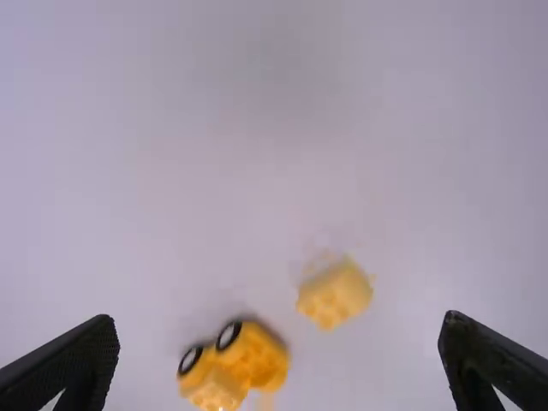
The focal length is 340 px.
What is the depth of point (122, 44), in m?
0.19
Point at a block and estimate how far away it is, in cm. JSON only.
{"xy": [336, 294], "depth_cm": 23.6}
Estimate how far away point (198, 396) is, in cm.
26.8
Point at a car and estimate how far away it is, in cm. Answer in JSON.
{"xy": [249, 353], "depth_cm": 26.5}
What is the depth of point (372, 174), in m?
0.21
